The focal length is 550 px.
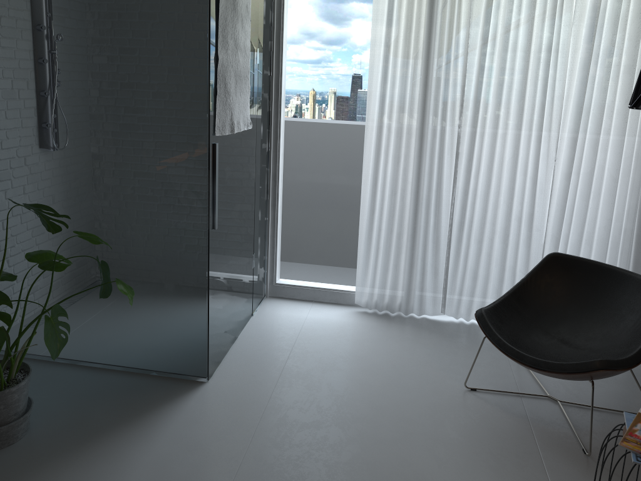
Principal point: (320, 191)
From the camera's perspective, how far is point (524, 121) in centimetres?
354

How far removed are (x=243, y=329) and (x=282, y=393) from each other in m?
0.78

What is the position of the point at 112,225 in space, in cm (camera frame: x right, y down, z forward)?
(-108, 18, 286)

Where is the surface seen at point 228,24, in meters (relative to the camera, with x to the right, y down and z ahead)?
(-0.47, -0.85, 2.81)

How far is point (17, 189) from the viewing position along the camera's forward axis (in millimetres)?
2913

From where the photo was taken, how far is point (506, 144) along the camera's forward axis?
356 centimetres

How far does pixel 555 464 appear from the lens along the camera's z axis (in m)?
2.43

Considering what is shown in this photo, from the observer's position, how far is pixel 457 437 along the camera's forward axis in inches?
102

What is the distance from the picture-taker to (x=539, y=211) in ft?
11.8

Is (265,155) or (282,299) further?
(282,299)

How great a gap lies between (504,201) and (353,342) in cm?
135

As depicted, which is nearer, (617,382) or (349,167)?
(617,382)

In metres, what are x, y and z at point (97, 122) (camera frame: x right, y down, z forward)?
(-1.12, -0.34, 2.76)

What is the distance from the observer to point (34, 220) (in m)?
2.93

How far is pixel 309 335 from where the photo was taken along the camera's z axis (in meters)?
3.53

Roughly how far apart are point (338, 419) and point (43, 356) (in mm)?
1698

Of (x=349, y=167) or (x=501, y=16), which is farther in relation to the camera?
(x=349, y=167)

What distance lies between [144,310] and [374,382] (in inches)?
51.0

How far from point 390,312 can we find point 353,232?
62cm

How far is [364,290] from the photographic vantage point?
389cm

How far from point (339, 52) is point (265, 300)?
184 centimetres

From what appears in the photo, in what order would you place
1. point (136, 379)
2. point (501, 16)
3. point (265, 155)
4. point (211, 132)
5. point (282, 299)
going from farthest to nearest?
point (282, 299), point (265, 155), point (501, 16), point (136, 379), point (211, 132)

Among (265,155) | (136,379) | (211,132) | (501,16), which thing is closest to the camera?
(211,132)
